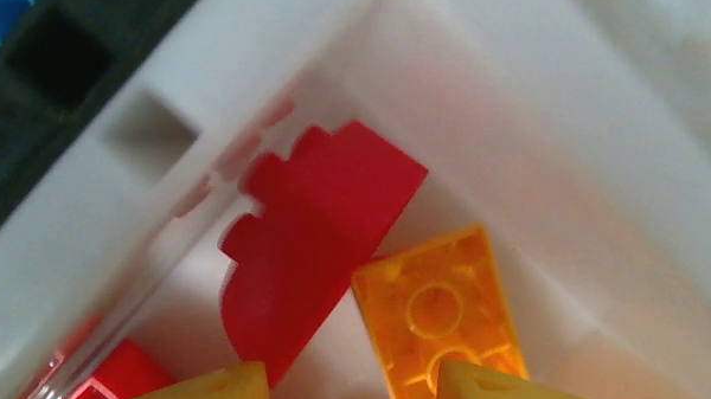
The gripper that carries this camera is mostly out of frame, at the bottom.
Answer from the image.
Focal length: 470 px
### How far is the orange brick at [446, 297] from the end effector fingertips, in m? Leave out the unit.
0.028

